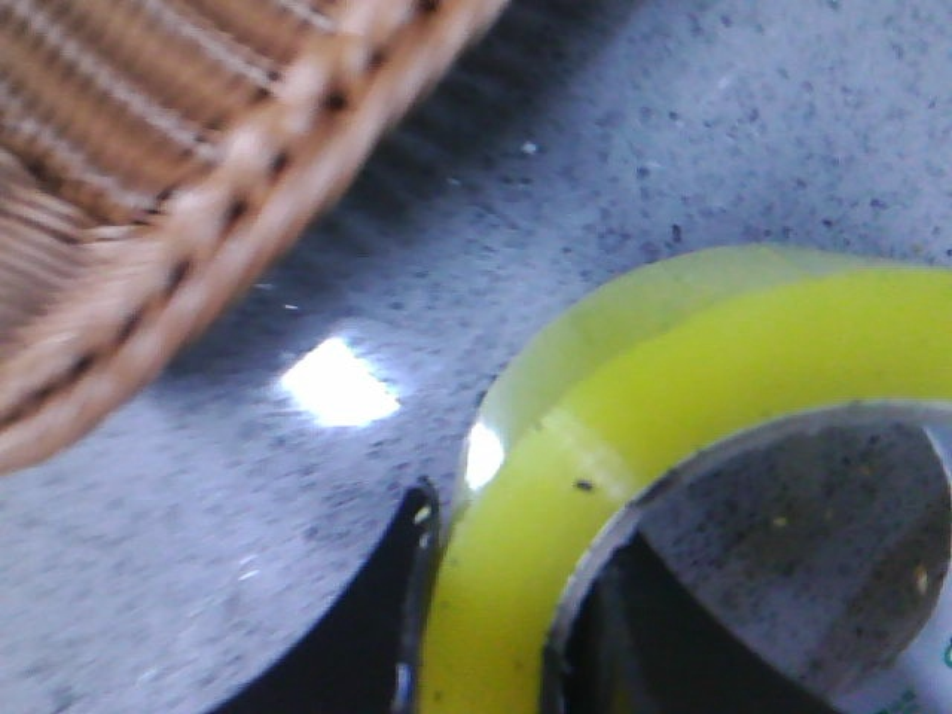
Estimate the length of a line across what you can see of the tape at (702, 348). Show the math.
Actual span ≈ 6.3 cm
Edges: (433, 597), (889, 264)
Apparent span = sqrt((889 - 433)^2 + (597 - 264)^2) = 565 px
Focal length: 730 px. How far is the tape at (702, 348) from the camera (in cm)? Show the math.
Depth = focal length * actual span / apparent span = 730 * 6.3 / 565 = 8.1 cm
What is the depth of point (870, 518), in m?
0.15
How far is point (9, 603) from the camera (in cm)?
18.7
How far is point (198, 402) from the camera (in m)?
0.18
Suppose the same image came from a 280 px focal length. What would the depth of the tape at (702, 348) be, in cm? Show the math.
Depth = focal length * actual span / apparent span = 280 * 6.3 / 565 = 3.1 cm
